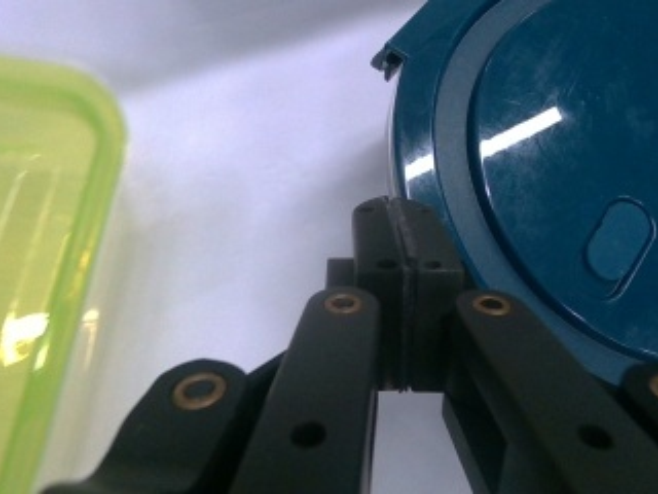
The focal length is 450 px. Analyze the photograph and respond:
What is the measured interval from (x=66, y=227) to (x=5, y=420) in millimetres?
64

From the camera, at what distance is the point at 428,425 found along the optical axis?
0.509ft

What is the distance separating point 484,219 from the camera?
11.9 cm

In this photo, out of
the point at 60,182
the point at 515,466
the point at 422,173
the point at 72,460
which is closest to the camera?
the point at 515,466

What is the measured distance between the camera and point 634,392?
0.057 m

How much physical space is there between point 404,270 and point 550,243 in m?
0.057

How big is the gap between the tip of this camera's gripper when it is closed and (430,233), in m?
0.016

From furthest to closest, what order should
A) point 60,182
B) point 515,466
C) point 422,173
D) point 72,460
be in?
1. point 60,182
2. point 72,460
3. point 422,173
4. point 515,466

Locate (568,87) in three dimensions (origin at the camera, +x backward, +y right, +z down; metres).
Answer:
(-0.131, 0.074, -0.049)

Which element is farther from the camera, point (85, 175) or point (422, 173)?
point (85, 175)

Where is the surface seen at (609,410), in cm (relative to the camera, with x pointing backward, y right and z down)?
(-5.3, 3.5, 2.0)

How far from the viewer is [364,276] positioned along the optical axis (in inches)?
3.31

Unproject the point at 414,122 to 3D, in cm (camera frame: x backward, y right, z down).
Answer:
(-12.3, 2.4, -3.5)

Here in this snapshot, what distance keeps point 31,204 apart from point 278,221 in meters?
0.086

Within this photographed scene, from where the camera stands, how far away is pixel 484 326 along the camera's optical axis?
0.072 metres

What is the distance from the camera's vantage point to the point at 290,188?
0.571 feet

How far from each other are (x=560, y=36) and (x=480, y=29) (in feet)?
0.088

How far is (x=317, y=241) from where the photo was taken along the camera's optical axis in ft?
0.555

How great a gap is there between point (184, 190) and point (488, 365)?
0.137 m

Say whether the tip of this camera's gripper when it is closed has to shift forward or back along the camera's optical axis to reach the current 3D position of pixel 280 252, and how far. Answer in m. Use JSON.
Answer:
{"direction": "forward", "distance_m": 0.060}

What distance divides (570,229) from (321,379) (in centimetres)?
9.1

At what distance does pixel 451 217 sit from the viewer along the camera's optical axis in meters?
0.115

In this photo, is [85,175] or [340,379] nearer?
[340,379]

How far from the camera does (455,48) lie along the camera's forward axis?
0.433 feet

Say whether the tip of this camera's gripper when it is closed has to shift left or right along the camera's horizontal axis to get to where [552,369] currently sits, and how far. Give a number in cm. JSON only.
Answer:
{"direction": "right", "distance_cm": 1.9}

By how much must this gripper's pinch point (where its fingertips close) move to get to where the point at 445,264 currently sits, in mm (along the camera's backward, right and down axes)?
(23, 9, 8)

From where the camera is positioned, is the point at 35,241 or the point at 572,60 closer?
the point at 572,60
